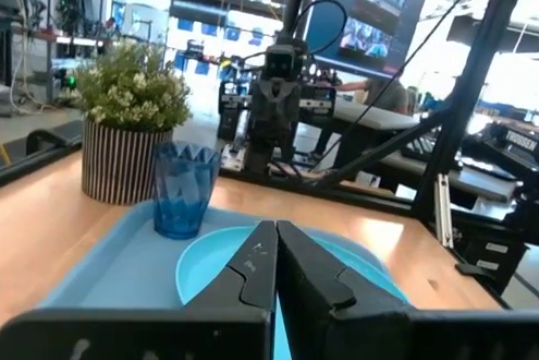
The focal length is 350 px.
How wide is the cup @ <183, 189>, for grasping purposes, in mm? 73
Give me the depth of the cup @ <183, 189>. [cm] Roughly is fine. 45
